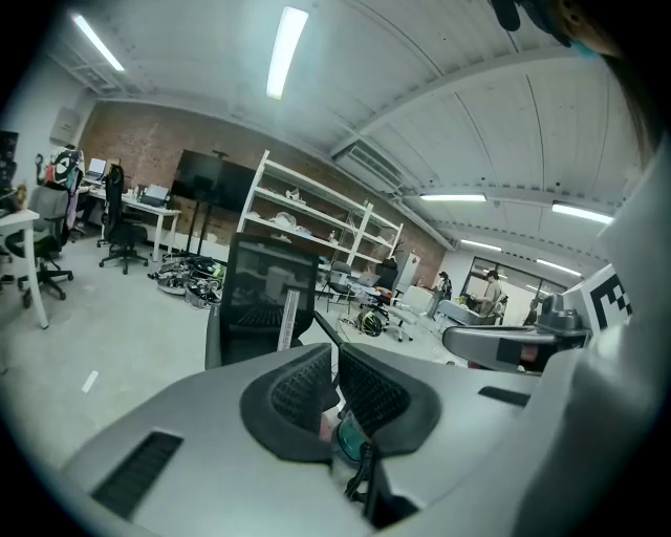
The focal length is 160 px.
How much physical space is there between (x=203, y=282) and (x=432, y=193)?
4372 mm

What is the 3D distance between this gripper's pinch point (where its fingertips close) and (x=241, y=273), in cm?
72.8

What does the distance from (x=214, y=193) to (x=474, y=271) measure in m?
8.511

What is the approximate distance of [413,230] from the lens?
4.885 meters

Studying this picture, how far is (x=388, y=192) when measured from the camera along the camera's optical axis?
3562 mm

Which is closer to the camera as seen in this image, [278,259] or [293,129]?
[278,259]

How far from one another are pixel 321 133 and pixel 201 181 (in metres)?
2.332

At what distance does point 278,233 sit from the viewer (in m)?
2.951

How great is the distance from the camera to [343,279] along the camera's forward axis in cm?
329.5

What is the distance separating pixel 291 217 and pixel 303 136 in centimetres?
182.1

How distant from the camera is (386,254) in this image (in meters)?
4.548

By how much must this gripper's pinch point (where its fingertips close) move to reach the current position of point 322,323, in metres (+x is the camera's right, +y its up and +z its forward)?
(-0.071, -0.260, 0.733)

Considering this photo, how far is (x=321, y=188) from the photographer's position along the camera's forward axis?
258.1 centimetres

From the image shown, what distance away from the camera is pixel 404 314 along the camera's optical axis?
2612mm

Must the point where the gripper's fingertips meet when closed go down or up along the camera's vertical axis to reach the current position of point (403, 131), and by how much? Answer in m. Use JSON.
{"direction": "up", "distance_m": 2.086}

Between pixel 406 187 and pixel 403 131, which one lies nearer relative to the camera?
pixel 403 131

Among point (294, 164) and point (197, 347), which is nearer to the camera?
point (197, 347)

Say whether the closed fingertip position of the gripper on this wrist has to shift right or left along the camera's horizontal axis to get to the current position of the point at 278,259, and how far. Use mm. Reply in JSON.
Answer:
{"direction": "left", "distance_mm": 302}

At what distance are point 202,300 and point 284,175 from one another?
2.314 meters

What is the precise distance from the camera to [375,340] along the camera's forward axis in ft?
7.293

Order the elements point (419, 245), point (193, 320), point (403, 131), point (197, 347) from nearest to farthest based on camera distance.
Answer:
1. point (197, 347)
2. point (193, 320)
3. point (403, 131)
4. point (419, 245)

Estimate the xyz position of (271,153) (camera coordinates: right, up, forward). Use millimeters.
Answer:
(-1217, 2187, 2599)

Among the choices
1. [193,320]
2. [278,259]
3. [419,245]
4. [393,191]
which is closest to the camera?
[278,259]

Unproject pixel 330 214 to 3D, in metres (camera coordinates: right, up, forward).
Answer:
(-0.071, 1.160, 3.462)

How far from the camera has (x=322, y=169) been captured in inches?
123.23

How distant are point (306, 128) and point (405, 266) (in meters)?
4.051

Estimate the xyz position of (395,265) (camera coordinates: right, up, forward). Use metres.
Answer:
(1.401, 0.011, 3.478)
